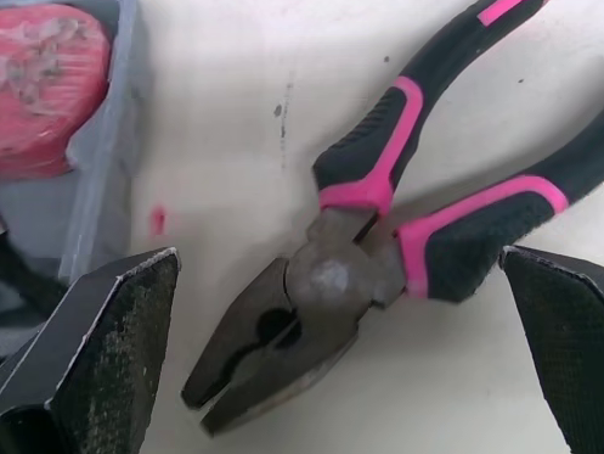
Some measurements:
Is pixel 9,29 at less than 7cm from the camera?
No
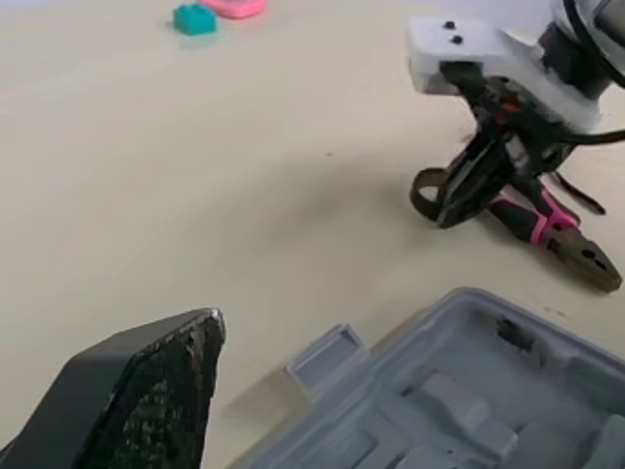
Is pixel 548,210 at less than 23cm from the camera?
No
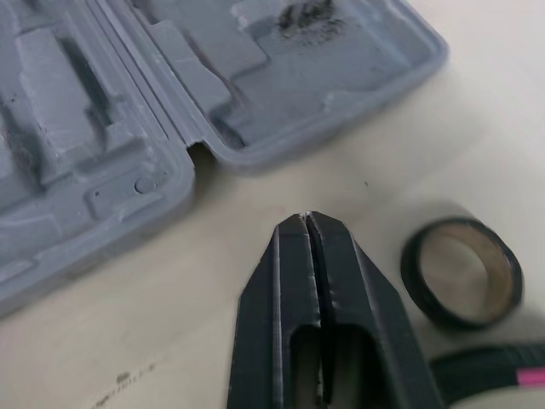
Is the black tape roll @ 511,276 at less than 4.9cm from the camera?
No
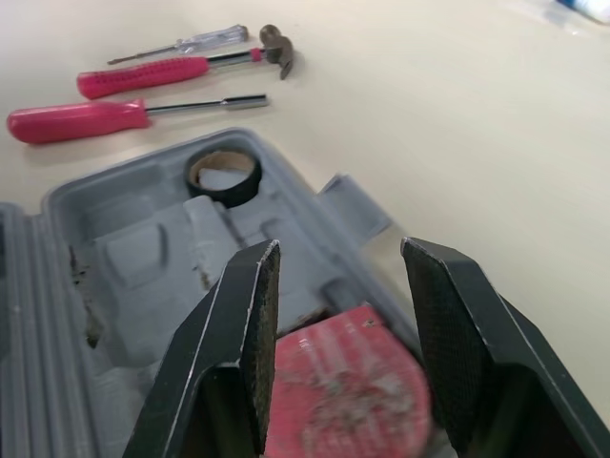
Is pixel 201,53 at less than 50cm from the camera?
Yes
